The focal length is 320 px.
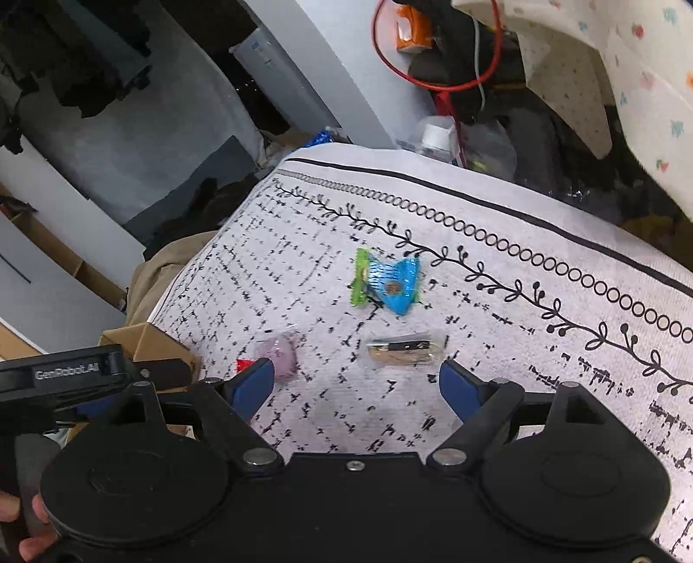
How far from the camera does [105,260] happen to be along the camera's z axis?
1482mm

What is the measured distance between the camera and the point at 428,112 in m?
0.844

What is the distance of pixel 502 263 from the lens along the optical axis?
0.722ft

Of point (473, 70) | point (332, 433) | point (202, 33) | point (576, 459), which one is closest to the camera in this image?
point (576, 459)

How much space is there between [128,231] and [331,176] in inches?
67.99

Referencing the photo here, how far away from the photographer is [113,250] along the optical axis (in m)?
1.488

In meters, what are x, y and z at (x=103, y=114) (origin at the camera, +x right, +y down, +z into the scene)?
(-1.408, -0.950, 1.198)

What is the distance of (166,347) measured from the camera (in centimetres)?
32.1

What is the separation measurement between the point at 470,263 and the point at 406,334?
72 millimetres

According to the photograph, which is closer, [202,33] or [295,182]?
[295,182]

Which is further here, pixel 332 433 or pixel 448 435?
pixel 332 433

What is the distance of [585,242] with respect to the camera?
188mm

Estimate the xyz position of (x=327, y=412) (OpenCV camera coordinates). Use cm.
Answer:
(-2.1, 9.7, 23.0)

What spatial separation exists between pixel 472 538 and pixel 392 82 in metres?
0.931

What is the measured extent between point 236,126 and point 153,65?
2.250ft

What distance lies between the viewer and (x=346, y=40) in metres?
0.636

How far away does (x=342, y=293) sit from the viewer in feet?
0.954

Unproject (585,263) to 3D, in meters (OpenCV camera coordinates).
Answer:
(0.157, -0.014, 0.180)

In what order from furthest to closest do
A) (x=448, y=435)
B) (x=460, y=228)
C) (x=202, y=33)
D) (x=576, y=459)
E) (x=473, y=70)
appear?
(x=202, y=33) > (x=473, y=70) > (x=460, y=228) > (x=448, y=435) > (x=576, y=459)

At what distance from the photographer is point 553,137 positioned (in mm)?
537

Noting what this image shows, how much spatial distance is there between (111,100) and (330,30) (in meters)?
1.154

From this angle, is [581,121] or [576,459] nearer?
[576,459]

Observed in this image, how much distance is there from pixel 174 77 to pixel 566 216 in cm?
201.1
